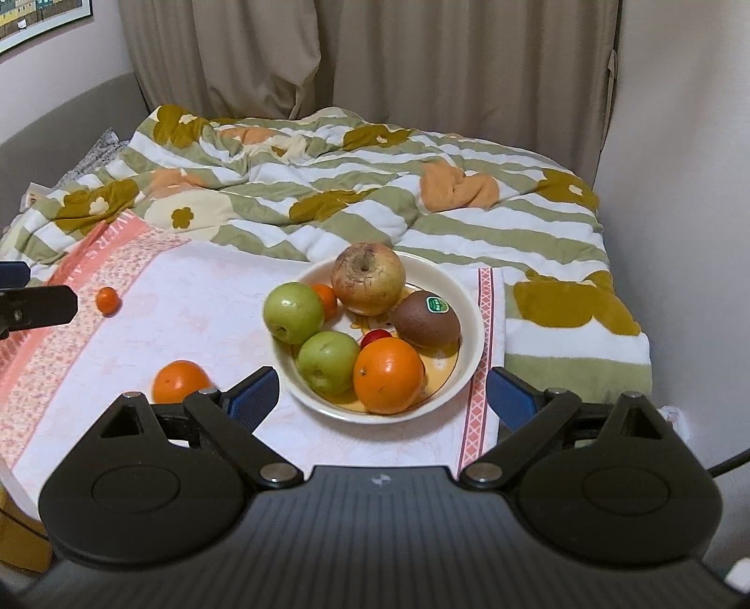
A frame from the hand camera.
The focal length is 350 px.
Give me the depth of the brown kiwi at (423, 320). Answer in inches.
about 12.4 inches
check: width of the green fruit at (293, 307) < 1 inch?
no
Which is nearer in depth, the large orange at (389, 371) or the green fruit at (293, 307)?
the large orange
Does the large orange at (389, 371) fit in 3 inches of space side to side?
yes
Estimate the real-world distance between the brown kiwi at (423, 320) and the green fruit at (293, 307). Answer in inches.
about 4.5 inches
